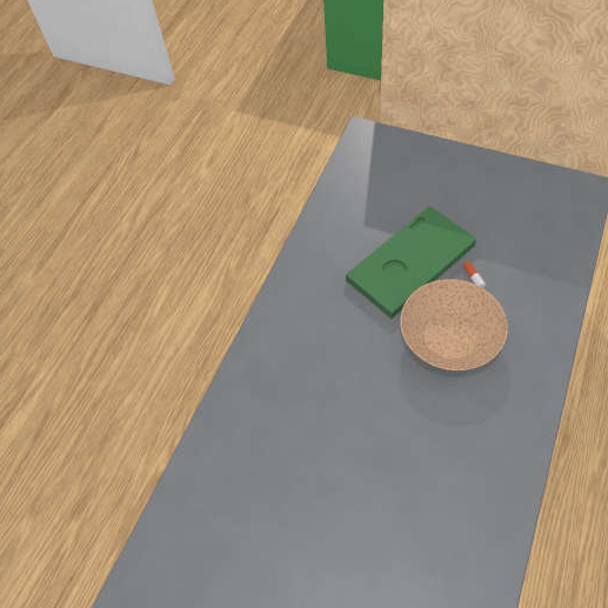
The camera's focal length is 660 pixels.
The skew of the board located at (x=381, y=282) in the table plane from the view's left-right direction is 42°.
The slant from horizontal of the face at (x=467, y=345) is 2°.
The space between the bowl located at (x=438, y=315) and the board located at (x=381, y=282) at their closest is 16 millimeters.
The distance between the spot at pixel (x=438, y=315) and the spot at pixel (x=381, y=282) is 104 millimeters.
